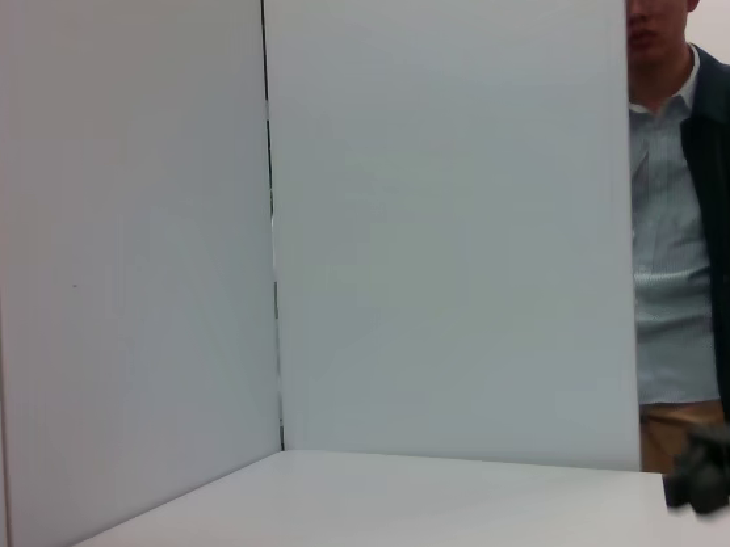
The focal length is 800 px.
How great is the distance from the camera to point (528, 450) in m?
0.825

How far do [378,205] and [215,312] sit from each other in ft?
0.696

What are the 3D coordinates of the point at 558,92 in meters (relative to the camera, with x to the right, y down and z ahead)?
(0.190, -0.178, 0.802)

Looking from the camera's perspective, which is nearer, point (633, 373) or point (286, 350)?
point (633, 373)

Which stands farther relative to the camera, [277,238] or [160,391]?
[277,238]

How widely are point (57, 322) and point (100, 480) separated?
144mm

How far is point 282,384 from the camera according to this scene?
0.927 meters

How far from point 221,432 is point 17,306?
0.974ft

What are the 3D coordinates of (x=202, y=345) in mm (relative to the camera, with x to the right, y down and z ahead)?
(-161, 72, 790)

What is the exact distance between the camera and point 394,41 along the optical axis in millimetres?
859

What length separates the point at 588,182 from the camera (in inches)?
31.32

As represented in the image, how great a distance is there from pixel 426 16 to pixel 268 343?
0.392m

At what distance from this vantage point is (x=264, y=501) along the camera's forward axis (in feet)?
2.408

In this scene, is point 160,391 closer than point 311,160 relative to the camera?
Yes

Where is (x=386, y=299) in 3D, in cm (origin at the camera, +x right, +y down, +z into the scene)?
(2.4, 2.9, 87.5)

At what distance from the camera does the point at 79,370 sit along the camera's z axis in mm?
638

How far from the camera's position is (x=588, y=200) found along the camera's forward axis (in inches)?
31.34

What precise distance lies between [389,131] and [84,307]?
1.254ft

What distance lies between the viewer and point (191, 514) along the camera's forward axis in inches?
27.74

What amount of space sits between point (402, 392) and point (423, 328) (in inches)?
2.99

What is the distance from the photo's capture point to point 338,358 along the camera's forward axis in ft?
2.954
